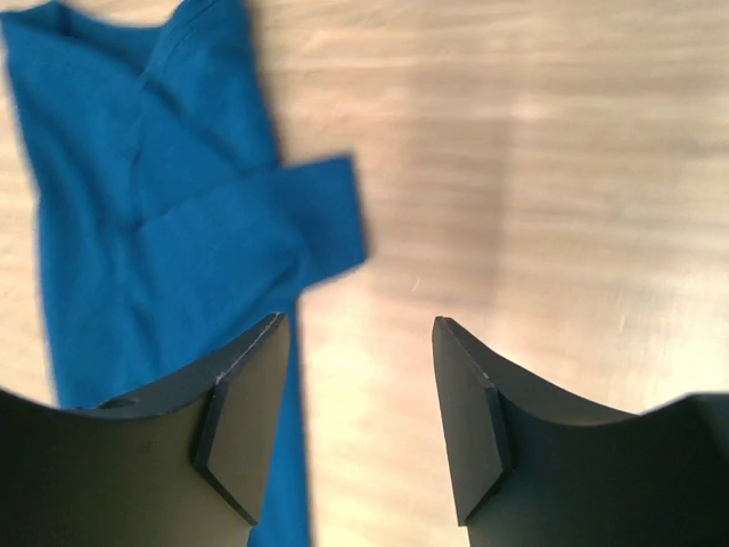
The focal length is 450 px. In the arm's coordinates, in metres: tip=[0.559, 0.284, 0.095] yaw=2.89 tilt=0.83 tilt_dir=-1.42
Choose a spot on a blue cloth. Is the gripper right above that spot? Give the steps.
Blue cloth: at (178, 234)
Going straight down, the gripper lands at: (418, 294)
Error right in the picture ≈ -0.134 m
Error up in the picture ≈ 0.026 m
Picture right, in the arm's axes = (cos(yaw), sin(yaw)) = (cos(2.89), sin(2.89)) = (-0.969, 0.249)
Picture up, in the arm's axes = (-sin(yaw), cos(yaw)) = (-0.249, -0.969)
Move = error right × picture right + error up × picture up = -0.134 × (-0.969, 0.249) + 0.026 × (-0.249, -0.969) = (0.123, -0.059) m
Target = tip + move = (0.559, 0.284) + (0.123, -0.059) = (0.682, 0.225) m
Length of the move = √(0.123² + (-0.059)²) = 0.136 m
Lined up (within 0.02 m)? 0.136 ≥ 0.02, so no
